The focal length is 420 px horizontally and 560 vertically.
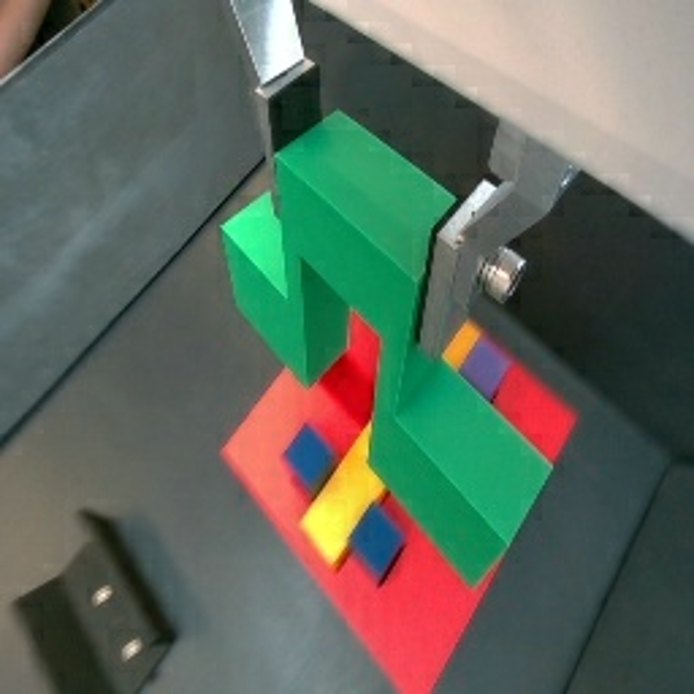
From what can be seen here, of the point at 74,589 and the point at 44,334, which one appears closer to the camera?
the point at 74,589

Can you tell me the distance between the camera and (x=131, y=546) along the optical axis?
42.5cm

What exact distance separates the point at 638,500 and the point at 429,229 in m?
0.40

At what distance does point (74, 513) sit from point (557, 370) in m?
0.52

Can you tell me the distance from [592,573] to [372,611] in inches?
8.22

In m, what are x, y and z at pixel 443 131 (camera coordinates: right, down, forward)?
(0.106, -0.164, 0.429)

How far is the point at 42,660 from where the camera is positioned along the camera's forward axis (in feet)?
1.19

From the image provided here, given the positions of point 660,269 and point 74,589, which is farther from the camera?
point 74,589

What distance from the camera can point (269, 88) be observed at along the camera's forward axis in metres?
0.14

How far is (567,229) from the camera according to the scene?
1.253 ft

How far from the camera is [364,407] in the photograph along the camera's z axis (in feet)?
1.31

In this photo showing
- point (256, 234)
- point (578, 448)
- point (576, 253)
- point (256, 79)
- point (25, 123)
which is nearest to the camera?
point (256, 79)

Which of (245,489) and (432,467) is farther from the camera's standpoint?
(245,489)

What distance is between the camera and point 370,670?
0.37 m

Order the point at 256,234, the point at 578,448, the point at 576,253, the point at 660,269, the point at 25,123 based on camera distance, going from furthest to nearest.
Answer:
the point at 25,123, the point at 578,448, the point at 576,253, the point at 660,269, the point at 256,234

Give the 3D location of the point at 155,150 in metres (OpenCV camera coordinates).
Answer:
(-0.225, -0.181, 0.516)

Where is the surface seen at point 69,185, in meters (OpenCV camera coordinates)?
(-0.309, -0.138, 0.479)

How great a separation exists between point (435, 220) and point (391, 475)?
0.286ft

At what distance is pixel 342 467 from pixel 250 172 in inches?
14.12

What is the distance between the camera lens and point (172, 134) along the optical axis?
522 mm

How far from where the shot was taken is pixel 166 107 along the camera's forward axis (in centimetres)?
51.7

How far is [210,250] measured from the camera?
1.762ft

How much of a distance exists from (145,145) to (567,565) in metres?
0.57
